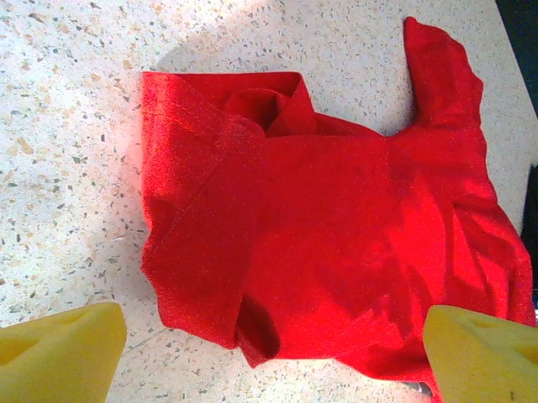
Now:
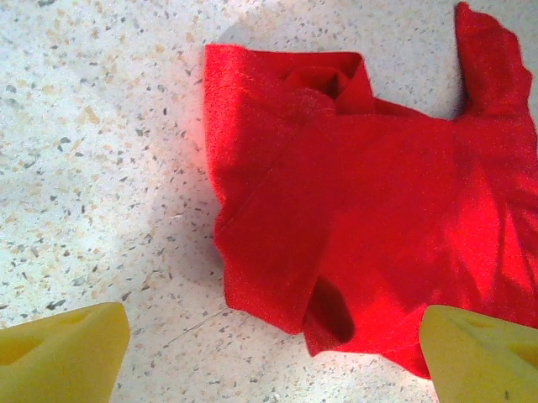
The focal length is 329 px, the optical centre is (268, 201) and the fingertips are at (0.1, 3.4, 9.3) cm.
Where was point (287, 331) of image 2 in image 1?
[224, 346]
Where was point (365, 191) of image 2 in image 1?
[297, 210]
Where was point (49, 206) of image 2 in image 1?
out of view
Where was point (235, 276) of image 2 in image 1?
[165, 298]
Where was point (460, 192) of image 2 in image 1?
[402, 202]
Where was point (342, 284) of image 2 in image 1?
[269, 300]
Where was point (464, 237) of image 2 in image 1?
[409, 243]
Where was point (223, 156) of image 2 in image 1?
[153, 185]
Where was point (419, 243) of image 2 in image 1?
[360, 252]
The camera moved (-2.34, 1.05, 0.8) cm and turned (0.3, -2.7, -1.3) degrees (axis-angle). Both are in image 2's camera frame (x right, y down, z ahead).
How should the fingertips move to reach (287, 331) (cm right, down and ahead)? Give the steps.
Same point in image 1: (224, 346)
Lens distortion: small
With the camera's turn undone = (224, 346) rotated by (-0.3, 2.7, 1.3) degrees = (236, 346)
Disparity in x = 236 - 287 = -51 px
Pixels from centre = 236 - 268 = -32 px
Depth = (focal length × move right - pixels from centre × move ahead) / disparity = (329 × (-2.34) - (-32) × 0.8) / (-51) = (-769.86 - (-25.6)) / (-51) = -744.26 / (-51) = 14.6 cm
Right of the camera = (x - centre x) × depth / focal length = (287 - 268) × 14.6 / 329 = 0.8 cm
Down from the camera = (y - centre y) × depth / focal length = (331 - 201) × 14.6 / 329 = 5.8 cm
Offset = (right, down, depth) - fingertips = (0.8, 5.8, 14.6) - (0.1, 3.4, 9.3) = (0.7, 2.4, 5.3) cm
Between the fingers? no
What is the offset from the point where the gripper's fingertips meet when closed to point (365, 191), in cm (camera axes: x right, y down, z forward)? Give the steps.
Same point in image 1: (297, 210)
Lens distortion: small
With the camera's turn undone = (297, 210) rotated by (-0.3, 2.7, 1.3) degrees = (312, 213)
Disparity in x = 312 - 365 = -53 px
Pixels from centre = 312 - 268 = 44 px
Depth = (focal length × move right - pixels from centre × move ahead) / disparity = (329 × (-2.34) - 44 × 0.8) / (-53) = (-769.86 - 35.2) / (-53) = -805.06 / (-53) = 15.2 cm
Right of the camera = (x - centre x) × depth / focal length = (365 - 268) × 15.2 / 329 = 4.5 cm
Down from the camera = (y - centre y) × depth / focal length = (191 - 201) × 15.2 / 329 = -0.5 cm
Offset = (right, down, depth) - fingertips = (4.5, -0.5, 15.2) - (0.1, 3.4, 9.3) = (4.4, -3.9, 5.9) cm
Between the fingers? no
